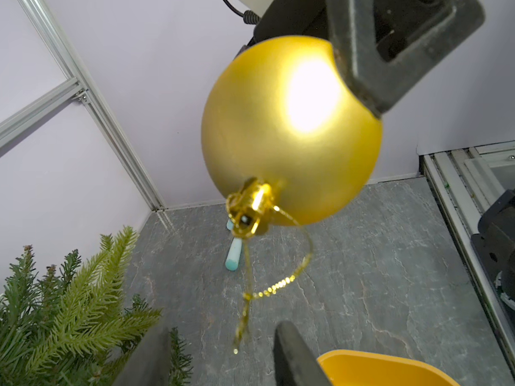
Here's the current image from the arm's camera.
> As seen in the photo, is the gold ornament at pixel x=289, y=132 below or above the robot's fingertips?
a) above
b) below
a)
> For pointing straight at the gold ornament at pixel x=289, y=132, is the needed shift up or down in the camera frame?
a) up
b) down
a)
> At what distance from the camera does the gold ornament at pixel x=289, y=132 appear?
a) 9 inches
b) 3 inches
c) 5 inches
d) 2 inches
b)
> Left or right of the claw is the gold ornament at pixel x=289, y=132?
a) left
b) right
b)
